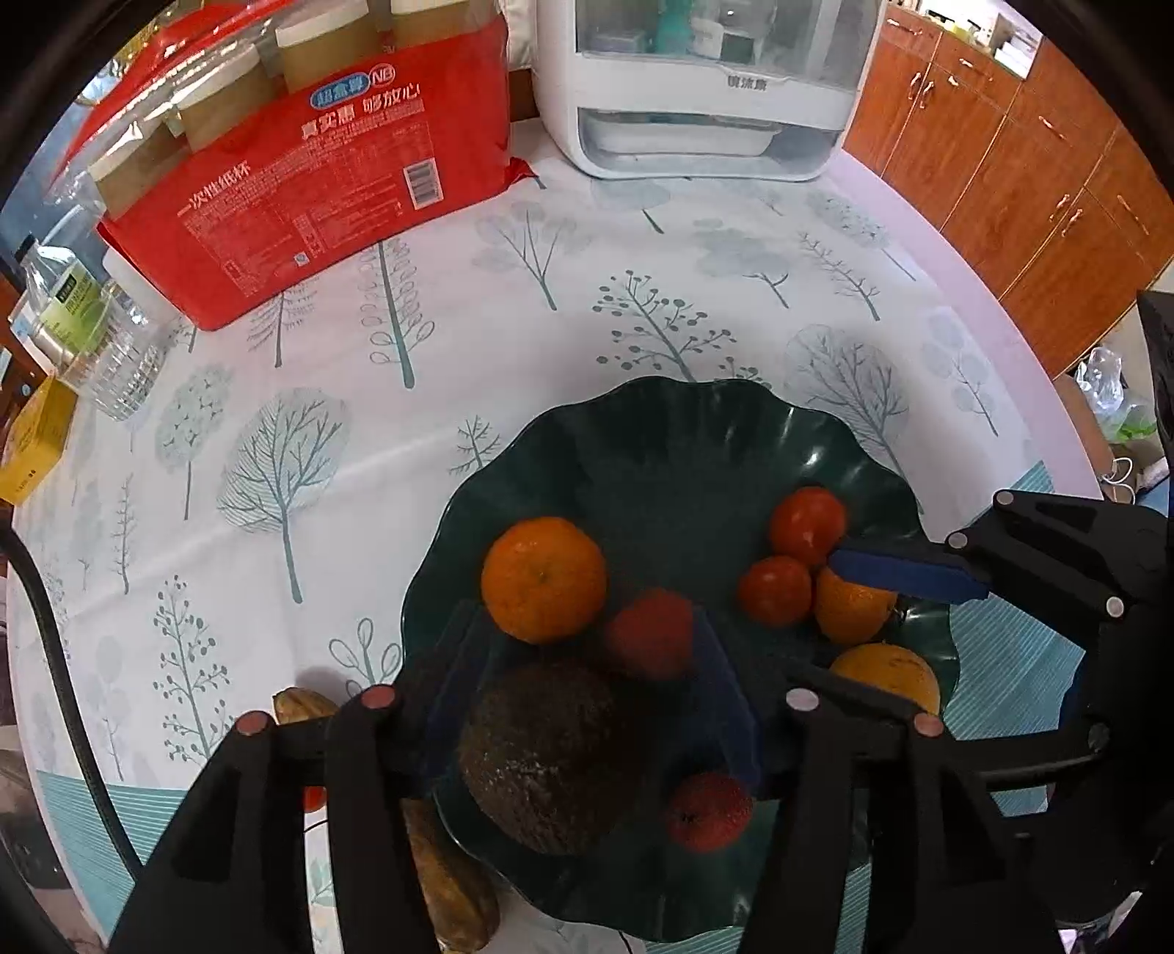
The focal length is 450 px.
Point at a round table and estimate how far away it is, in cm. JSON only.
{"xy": [514, 309], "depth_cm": 24.0}
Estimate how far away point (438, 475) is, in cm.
20.6
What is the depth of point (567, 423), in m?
0.186
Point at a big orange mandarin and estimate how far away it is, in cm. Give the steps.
Location: (545, 578)
Opposite edges: (515, 524), (571, 636)
Size in the image = √((571 − 515)² + (636 − 524)²) = 125 px
Actual size ≈ 4.5 cm
Distance = focal length × actual size / size in the image = 450 × 4.5 / 125 = 16.2 cm
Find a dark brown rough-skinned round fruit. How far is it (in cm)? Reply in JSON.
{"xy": [544, 756], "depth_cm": 11.5}
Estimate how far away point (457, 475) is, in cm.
20.6
